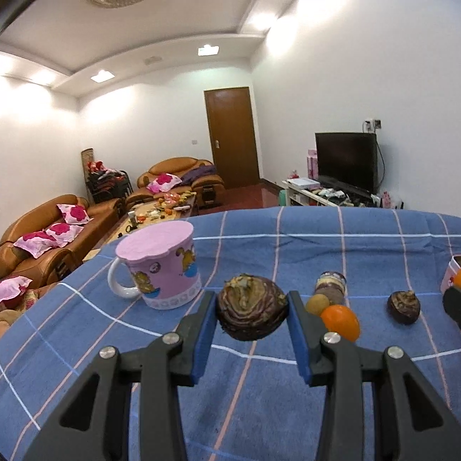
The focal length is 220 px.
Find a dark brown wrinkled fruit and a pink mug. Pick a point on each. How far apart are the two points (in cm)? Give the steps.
Dark brown wrinkled fruit: pixel (252, 307), depth ~ 10.2 cm
Pink mug: pixel (159, 255), depth ~ 20.6 cm
Difference in the image plane ~ 9.5 cm
Depth difference = 20.6 - 10.2 = 10.4 cm
Total distance = sqrt(difference in the image plane**2 + depth difference**2) = sqrt(9.5**2 + 10.4**2) = 14.1 cm
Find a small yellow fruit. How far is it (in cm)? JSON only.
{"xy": [317, 303], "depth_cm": 19.7}
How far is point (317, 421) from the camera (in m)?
0.111
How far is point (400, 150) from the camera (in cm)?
112.3
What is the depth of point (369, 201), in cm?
134.0
